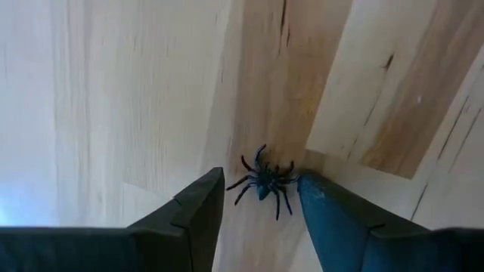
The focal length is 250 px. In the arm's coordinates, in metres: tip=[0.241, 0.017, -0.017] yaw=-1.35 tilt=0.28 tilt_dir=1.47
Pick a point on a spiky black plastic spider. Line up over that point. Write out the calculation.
Spiky black plastic spider: at (264, 181)
Where the gripper would land: (266, 180)
Error right in the picture ≈ -0.001 m
Error up in the picture ≈ 0.002 m
Picture right, in the arm's axes = (cos(yaw), sin(yaw)) = (cos(-1.35), sin(-1.35)) = (0.219, -0.976)
Picture up, in the arm's axes = (-sin(yaw), cos(yaw)) = (0.976, 0.219)
Move = error right · picture right + error up · picture up = -0.001 · (0.219, -0.976) + 0.002 · (0.976, 0.219) = (0.002, 0.001) m
Goal = tip + move = (0.241, 0.017) + (0.002, 0.001) = (0.243, 0.018) m
Length of the move = √(0.002² + 0.001²) = 0.002 m
Lined up to begin with (within 0.02 m)? 0.002 < 0.02, so yes
